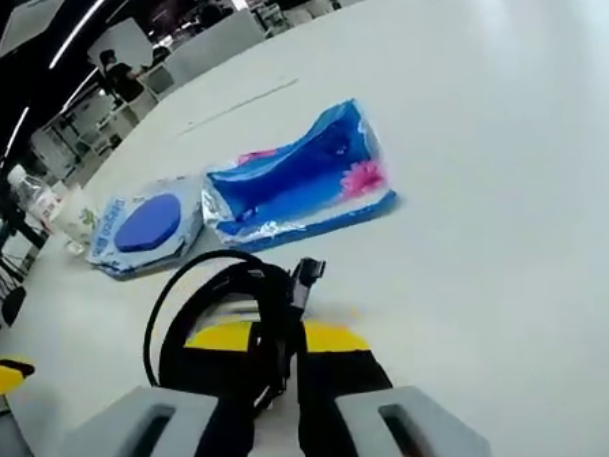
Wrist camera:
What's the camera's distance to the white table @ column 507, row 137? (in centimeters) Leave out the unit.
=> 15.7
Is it the spot at pixel column 281, row 93 or the spot at pixel column 438, row 126 that's farther from the camera?
=> spot at pixel column 281, row 93
Is the spot at pixel column 273, row 178 at a shallower depth than the spot at pixel column 443, row 152? (yes/no)
=> no
